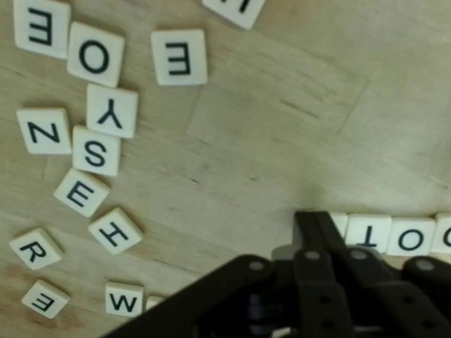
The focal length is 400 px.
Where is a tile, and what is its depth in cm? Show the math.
Pixel: (177, 44)
Edge pixels: (177, 30), (180, 85)
Span in the image = √((180 - 177)² + (85 - 30)²) = 55 px
True span ≈ 1.8 cm
Depth = focal length · true span / span in the image = 400 · 1.8 / 55 = 13.1 cm
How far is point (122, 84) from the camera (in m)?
0.152
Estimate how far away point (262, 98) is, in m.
0.151
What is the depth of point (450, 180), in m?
0.163
